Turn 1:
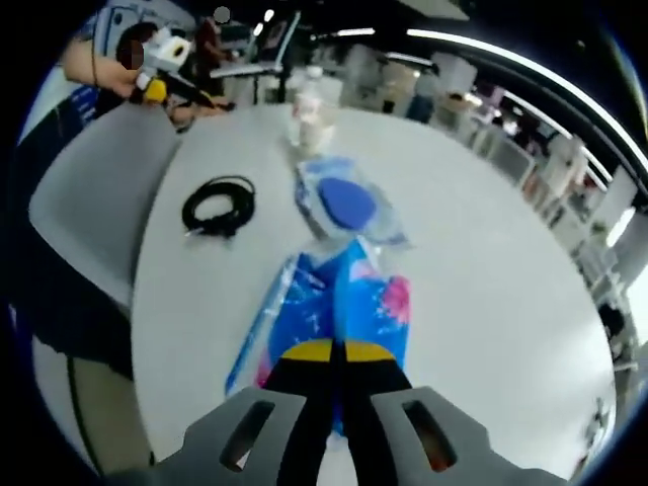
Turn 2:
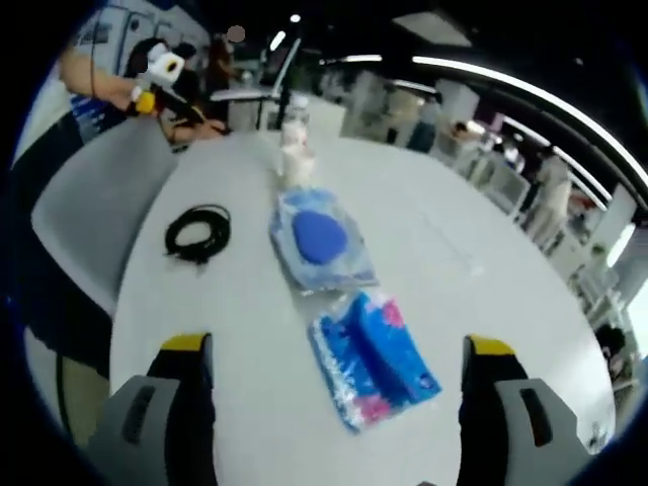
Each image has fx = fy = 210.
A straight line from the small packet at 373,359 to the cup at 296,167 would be 31.6 centimeters long.
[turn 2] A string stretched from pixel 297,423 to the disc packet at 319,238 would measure 23.4 centimeters.
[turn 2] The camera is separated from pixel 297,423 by 13.6 centimeters.
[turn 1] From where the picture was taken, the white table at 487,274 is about 28.3 centimeters away.
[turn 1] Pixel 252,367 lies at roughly 13.2 centimeters from the camera.
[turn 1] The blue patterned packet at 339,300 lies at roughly 13.1 centimeters from the camera.
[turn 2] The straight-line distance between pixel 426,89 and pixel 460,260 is 529.9 centimeters.
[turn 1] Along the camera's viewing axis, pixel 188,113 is 47.8 centimeters out.
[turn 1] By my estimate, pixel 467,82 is 303.6 centimeters from the camera.
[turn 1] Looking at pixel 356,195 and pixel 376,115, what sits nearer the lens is pixel 356,195.
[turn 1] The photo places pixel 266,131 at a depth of 46.2 centimeters.
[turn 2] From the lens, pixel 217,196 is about 34.3 centimeters away.
